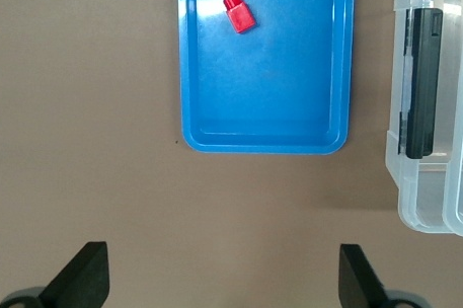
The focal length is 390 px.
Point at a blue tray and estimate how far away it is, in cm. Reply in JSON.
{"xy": [263, 89], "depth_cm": 64.3}
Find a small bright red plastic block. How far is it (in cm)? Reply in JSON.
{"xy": [241, 18], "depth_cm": 59.7}
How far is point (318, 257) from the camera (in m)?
0.699
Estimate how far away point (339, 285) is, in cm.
15.1
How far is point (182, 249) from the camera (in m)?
0.710
